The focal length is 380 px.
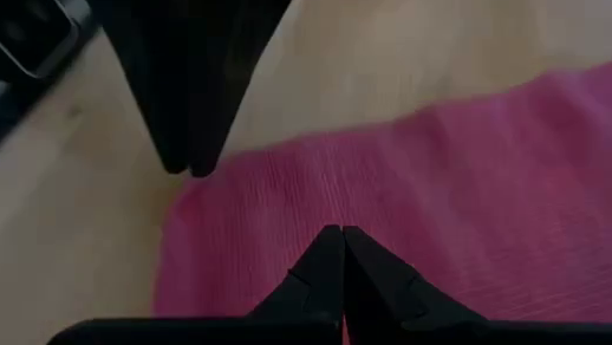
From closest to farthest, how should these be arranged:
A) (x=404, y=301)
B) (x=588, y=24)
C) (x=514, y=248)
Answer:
(x=404, y=301) < (x=514, y=248) < (x=588, y=24)

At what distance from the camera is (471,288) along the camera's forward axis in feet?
0.402

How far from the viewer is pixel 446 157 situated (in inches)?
6.15

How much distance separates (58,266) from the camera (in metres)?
0.145

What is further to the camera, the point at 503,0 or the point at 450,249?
the point at 503,0

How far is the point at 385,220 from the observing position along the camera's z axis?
0.141 metres

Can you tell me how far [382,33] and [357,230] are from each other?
141 millimetres

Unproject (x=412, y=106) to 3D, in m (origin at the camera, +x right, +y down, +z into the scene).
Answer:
(0.049, -0.030, 0.174)

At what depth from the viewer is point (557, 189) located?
0.458 feet

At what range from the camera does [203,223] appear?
5.68 inches

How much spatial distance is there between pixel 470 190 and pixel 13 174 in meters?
0.199

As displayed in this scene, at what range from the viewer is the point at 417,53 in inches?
7.66

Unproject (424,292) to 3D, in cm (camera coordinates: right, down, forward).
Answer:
(2.1, 2.1, 6.7)

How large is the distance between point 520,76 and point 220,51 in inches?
5.56

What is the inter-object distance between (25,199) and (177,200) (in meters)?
0.070

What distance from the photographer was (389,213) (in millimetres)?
142

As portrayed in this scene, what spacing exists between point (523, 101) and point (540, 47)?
4.1 cm

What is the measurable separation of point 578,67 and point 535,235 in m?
0.099

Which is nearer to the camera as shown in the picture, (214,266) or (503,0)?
(214,266)

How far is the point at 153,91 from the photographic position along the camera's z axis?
4.68 inches

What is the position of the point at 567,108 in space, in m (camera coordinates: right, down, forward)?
(0.114, -0.028, 0.165)

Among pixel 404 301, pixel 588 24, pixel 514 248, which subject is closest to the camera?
pixel 404 301

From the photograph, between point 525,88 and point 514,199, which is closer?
point 514,199
